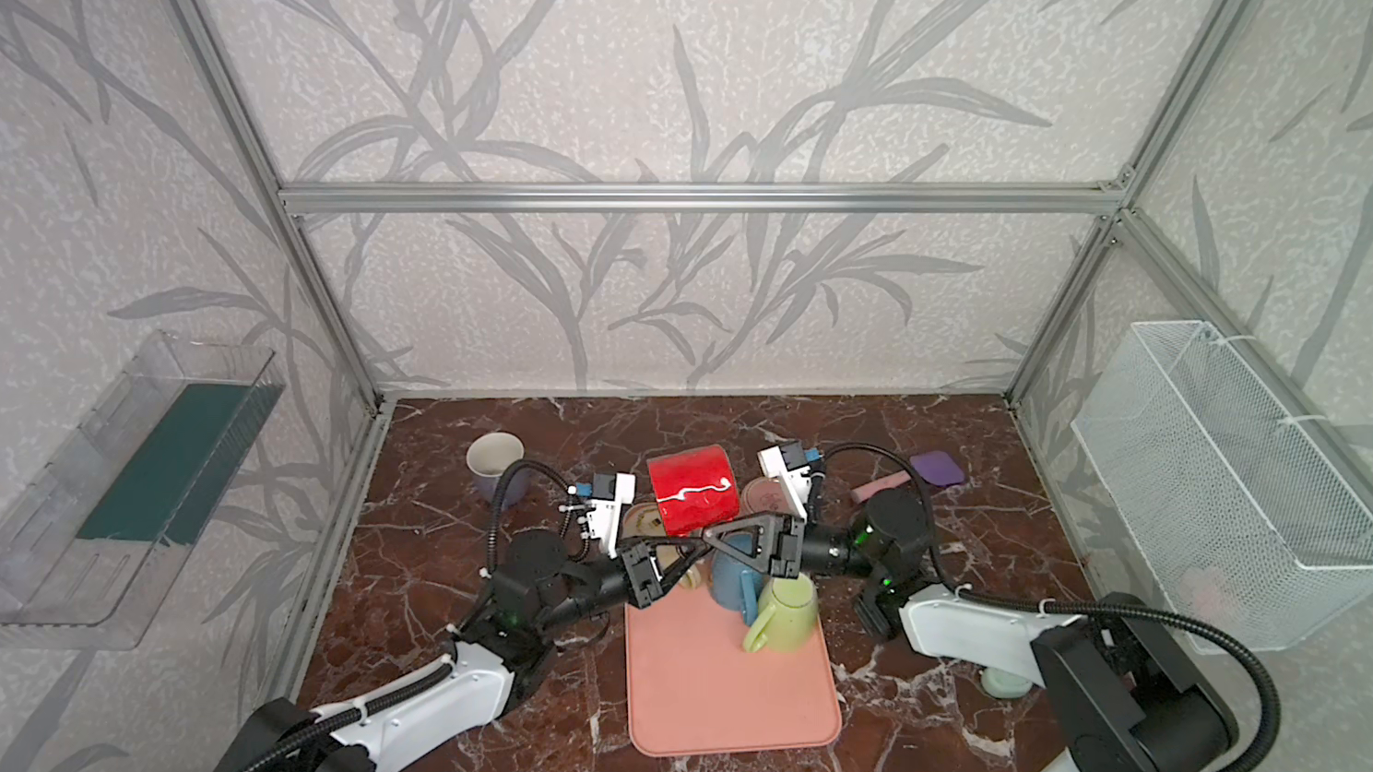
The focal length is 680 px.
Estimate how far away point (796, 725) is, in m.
0.859
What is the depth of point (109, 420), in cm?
69.7
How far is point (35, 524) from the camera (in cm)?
61.7
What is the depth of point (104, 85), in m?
0.694
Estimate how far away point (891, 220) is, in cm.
103.4
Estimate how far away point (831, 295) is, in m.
1.128
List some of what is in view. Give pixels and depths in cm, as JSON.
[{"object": "purple pink spatula", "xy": [937, 467], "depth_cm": 113.7}, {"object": "white wire basket", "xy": [1276, 557], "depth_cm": 61.5}]
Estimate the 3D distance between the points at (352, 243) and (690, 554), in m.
0.730
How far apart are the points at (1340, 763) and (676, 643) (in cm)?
71.3
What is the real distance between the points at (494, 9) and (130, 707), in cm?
88.5
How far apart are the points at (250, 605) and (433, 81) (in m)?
0.741
